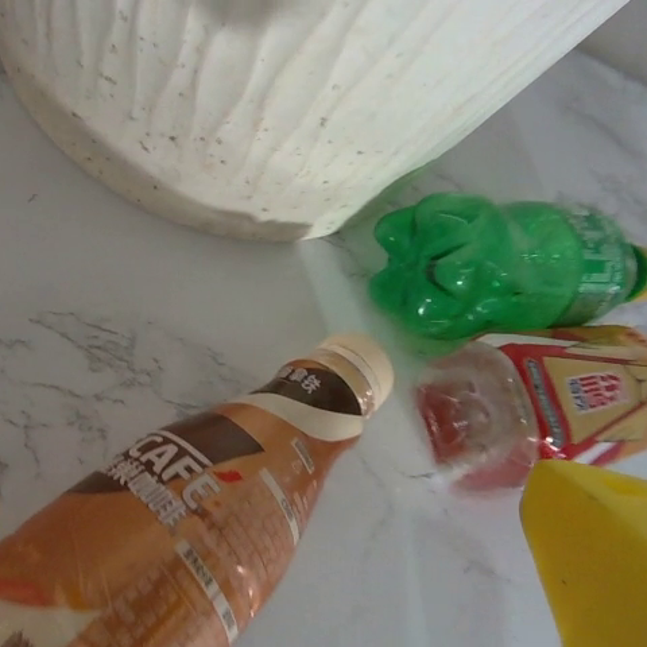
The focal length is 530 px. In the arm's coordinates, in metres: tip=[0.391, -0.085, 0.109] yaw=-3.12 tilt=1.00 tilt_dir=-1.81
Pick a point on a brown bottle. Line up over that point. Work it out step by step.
Brown bottle: at (186, 526)
Going straight down, the gripper lands at: (195, 505)
Offset right in the image ≈ -0.002 m
Offset up in the image ≈ -0.005 m
Image right, in the arm's axes = (cos(yaw), sin(yaw)) = (cos(-3.12), sin(-3.12)) = (-1.000, -0.022)
Image up, in the arm's axes = (-sin(yaw), cos(yaw)) = (0.022, -1.000)
Move = offset right × image right + offset up × image up = -0.002 × (-1.000, -0.022) + (-0.005) × (0.022, -1.000) = (0.002, 0.005) m
Target = tip + move = (0.391, -0.085) + (0.002, 0.005) = (0.393, -0.080) m
Distance to move = √(0.002² + 0.005²) = 0.005 m
Lined up to begin with (within 0.02 m)? 0.005 < 0.02, so yes
